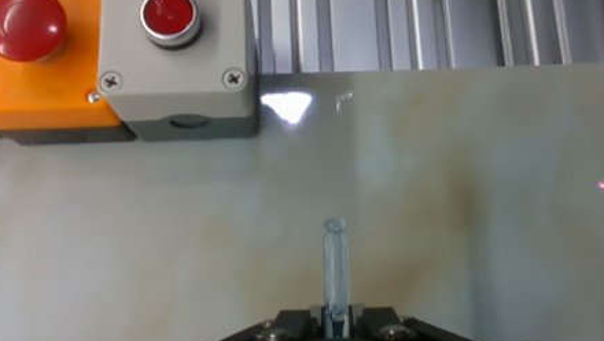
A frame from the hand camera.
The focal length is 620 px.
I'm trying to figure out if point x=512, y=41 or point x=146, y=105 is closer to the camera. Which?

Point x=146, y=105

How far do you reckon point x=262, y=120 is from point x=512, y=41? Roughly is fine.

18 centimetres

For this photo, is point x=24, y=296 or point x=155, y=7 closer to the camera?

Point x=155, y=7

Quick sanity check: point x=225, y=143 more than 30 centimetres out from the camera?

Yes

How far away does point x=262, y=120 sit from the point where this was shot? Roughly is fine.

40 centimetres

